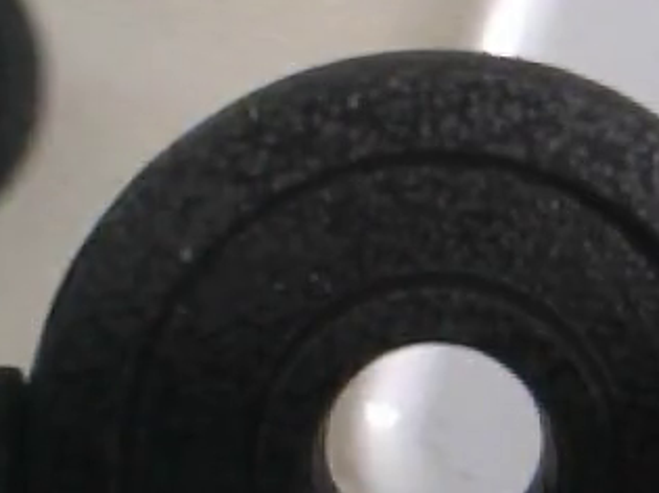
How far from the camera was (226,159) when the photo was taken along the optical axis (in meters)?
0.11

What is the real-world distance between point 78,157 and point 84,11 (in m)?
0.06

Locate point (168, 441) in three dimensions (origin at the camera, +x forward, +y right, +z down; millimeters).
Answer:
(115, -17, 21)

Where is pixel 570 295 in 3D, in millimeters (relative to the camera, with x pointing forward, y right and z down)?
(110, 26, 5)

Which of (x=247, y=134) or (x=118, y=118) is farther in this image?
(x=118, y=118)

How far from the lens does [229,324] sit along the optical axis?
11.4cm

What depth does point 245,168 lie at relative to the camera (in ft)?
0.37

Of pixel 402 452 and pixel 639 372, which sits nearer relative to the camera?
pixel 639 372

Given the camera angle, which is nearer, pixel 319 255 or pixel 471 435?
pixel 319 255

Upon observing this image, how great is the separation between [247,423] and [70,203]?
310 mm

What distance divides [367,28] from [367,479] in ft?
0.47

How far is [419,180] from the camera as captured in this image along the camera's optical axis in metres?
0.11

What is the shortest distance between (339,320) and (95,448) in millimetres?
29

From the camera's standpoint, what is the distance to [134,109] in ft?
1.30

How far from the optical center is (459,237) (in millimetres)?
111

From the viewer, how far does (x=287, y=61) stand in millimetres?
357

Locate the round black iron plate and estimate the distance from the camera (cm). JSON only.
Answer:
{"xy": [201, 404], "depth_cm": 11.5}

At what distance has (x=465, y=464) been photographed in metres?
0.30
